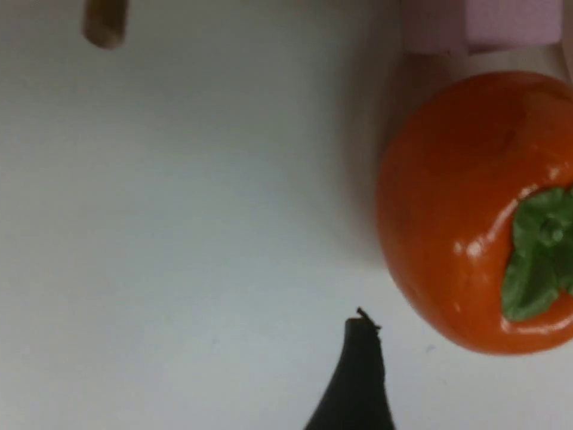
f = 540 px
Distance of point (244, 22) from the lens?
around 169 mm
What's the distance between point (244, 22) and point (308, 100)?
around 32 mm
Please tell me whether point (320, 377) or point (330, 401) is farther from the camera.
point (320, 377)
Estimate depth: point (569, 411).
around 270 mm
